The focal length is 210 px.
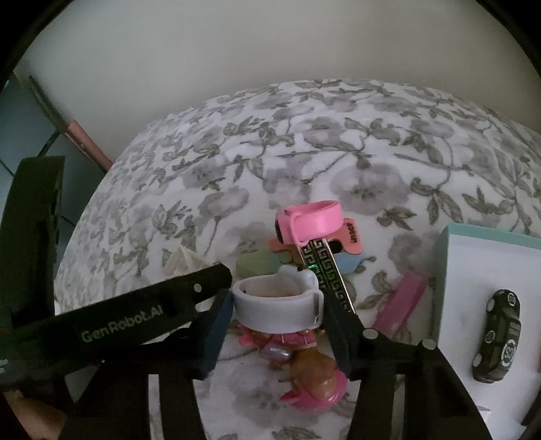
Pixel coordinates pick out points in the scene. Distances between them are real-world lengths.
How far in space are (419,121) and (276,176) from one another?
0.216 meters

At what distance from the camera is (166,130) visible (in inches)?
18.13

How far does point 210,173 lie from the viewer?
10.37 inches

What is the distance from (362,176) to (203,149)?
263 millimetres

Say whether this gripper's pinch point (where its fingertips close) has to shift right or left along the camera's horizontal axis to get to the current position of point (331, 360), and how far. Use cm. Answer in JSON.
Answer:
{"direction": "right", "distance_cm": 3.1}

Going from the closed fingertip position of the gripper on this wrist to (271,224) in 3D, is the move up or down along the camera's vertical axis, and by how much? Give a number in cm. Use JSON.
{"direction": "up", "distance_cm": 5.0}

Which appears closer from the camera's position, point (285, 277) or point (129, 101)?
point (285, 277)

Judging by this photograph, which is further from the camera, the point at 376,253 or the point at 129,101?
the point at 129,101

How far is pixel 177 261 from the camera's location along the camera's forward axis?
154 mm

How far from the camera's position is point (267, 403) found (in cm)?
12.4

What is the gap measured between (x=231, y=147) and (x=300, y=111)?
0.120 metres

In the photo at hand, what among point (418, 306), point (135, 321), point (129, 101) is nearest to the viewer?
point (135, 321)

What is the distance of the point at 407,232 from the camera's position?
5.91 inches

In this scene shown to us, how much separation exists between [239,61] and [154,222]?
42.5cm

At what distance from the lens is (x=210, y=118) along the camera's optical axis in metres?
0.381

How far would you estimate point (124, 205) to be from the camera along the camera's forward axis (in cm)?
34.2

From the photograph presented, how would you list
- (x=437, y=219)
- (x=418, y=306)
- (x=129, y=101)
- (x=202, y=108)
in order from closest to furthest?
1. (x=418, y=306)
2. (x=437, y=219)
3. (x=202, y=108)
4. (x=129, y=101)

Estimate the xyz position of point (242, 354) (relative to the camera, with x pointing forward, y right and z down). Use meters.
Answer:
(0.149, -0.025, 0.094)

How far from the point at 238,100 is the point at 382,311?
45.9 cm

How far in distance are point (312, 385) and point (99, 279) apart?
0.375 meters

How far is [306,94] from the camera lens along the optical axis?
302 mm

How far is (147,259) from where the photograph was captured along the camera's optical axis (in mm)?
239

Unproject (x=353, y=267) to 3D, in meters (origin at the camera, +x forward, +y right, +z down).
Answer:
(0.143, 0.058, 0.021)

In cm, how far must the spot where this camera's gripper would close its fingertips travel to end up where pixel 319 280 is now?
3.0

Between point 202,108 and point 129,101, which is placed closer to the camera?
point 202,108

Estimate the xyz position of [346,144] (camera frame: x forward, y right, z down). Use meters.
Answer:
(0.213, 0.083, -0.109)

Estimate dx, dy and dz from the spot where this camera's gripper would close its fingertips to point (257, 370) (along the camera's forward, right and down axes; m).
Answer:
(0.011, -0.014, 0.067)
